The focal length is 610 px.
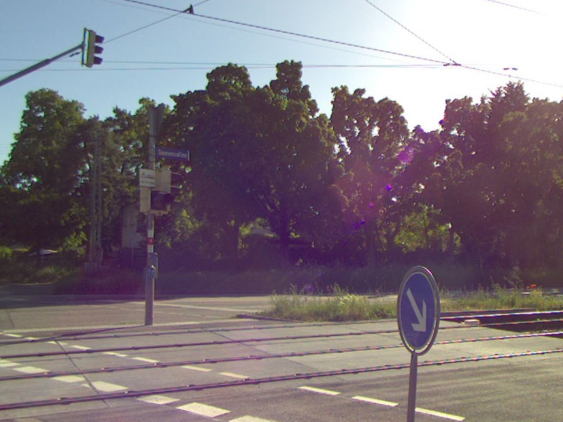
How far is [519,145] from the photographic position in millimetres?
42689

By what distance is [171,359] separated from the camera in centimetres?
792

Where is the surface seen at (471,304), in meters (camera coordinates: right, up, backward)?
(4.95, -2.32, -15.52)

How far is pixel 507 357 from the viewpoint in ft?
26.3

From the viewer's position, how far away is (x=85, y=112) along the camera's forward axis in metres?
61.3

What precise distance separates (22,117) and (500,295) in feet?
211

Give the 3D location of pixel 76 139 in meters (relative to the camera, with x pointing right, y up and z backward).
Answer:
(-19.10, 6.36, -60.14)

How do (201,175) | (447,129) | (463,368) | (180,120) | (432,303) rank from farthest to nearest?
(447,129), (180,120), (201,175), (463,368), (432,303)

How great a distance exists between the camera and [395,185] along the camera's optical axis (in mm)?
46168

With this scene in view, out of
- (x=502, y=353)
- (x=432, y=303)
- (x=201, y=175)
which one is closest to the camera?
(x=432, y=303)

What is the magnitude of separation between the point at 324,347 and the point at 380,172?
34.6 meters

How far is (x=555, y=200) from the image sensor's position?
38337 millimetres

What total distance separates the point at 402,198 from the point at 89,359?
38.5 meters

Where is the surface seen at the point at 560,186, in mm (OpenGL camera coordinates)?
(18209, 1568, -38756)

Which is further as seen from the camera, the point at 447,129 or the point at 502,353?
the point at 447,129

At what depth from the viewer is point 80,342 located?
9.53 meters

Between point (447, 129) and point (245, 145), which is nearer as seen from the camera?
point (245, 145)

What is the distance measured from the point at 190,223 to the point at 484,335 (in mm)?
40871

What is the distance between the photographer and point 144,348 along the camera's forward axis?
8.89m

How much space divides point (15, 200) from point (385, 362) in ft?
102

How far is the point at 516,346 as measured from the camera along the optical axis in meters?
8.88

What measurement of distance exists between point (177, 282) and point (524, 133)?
25.9 m

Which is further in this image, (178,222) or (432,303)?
(178,222)
